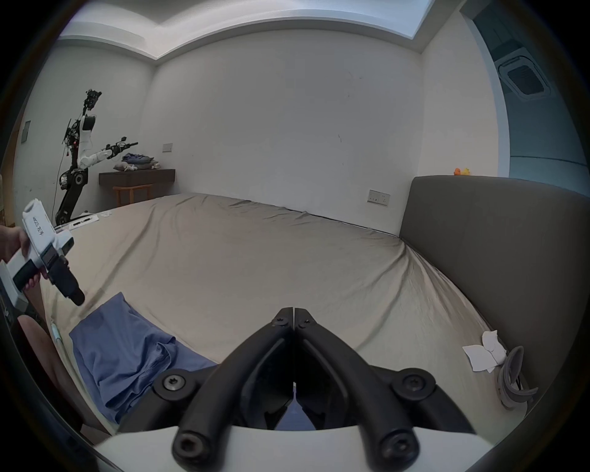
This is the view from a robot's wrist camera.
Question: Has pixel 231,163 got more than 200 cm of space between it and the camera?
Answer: no

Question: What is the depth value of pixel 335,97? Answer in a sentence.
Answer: From where the picture was taken, pixel 335,97 is about 107 cm away.

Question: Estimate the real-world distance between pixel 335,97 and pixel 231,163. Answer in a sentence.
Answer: Pixel 335,97 and pixel 231,163 are 104 cm apart.

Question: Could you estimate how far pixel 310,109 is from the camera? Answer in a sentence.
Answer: Seen from the camera, pixel 310,109 lies at a depth of 114 cm.

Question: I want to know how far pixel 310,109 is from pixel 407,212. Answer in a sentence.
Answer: The distance from pixel 310,109 to pixel 407,212 is 111 cm.

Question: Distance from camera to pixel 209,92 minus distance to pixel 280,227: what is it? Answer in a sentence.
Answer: Along the optical axis, pixel 209,92 is offset behind pixel 280,227 by 27 cm.

